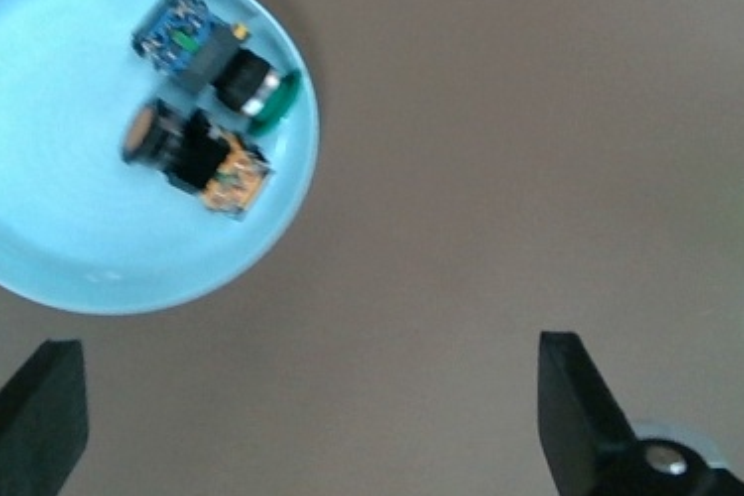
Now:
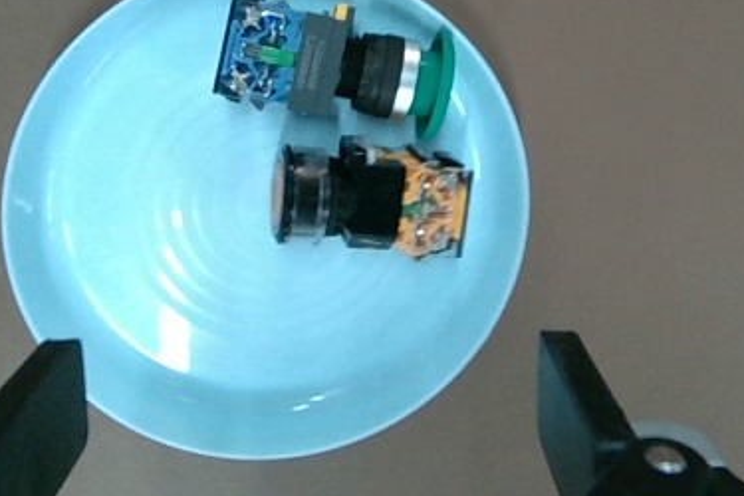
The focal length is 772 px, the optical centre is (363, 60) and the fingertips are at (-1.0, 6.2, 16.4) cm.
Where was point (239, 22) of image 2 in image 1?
[171, 9]
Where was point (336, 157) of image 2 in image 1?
[188, 121]
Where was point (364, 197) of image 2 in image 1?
[195, 157]
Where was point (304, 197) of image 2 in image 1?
[157, 139]
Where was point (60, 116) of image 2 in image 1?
[6, 11]
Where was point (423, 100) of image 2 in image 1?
[265, 112]
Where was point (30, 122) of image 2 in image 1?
out of view
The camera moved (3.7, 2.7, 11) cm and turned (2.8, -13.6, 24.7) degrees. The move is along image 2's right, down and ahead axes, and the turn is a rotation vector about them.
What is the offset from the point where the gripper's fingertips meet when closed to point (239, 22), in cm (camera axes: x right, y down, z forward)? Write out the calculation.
Match in image 1: (171, 9)
Lens distortion: small
Corrected for the turn = (171, 9) rotated by (-2.8, 13.6, -24.7) degrees = (357, 91)
Shift in x = 357 - 239 = 118 px
Pixels from centre = 357 - 363 = -6 px
Depth = (focal length * move right - pixels from centre * move ahead) / shift = (772 * 3.7 - (-6) * 11) / 118 = (2856.4 - (-66)) / 118 = 2922.4 / 118 = 24.8 cm
Right of the camera = (x - centre x) * depth / focal length = (239 - 363) * 24.8 / 772 = -4.0 cm
Down from the camera = (y - centre y) * depth / focal length = (22 - 60) * 24.8 / 772 = -1.2 cm
From the fingertips = (right, down, depth) - fingertips = (-4.0, -1.2, 24.8) - (-1.0, 6.2, 16.4) = (-3.0, -7.4, 8.4) cm
Between the fingers? no
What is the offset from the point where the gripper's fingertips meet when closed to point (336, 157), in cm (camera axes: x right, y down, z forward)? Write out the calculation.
Match in image 1: (188, 121)
Lens distortion: small
Corrected for the turn = (188, 121) rotated by (-2.8, 13.6, -24.7) degrees = (417, 185)
Shift in x = 417 - 336 = 81 px
Pixels from centre = 417 - 363 = 54 px
Depth = (focal length * move right - pixels from centre * move ahead) / shift = (772 * 3.7 - 54 * 11) / 81 = (2856.4 - 594) / 81 = 2262.4 / 81 = 27.9 cm
Right of the camera = (x - centre x) * depth / focal length = (336 - 363) * 27.9 / 772 = -1.0 cm
Down from the camera = (y - centre y) * depth / focal length = (157 - 60) * 27.9 / 772 = 3.5 cm
From the fingertips = (right, down, depth) - fingertips = (-1.0, 3.5, 27.9) - (-1.0, 6.2, 16.4) = (0.0, -2.7, 11.5) cm
Between the fingers? no
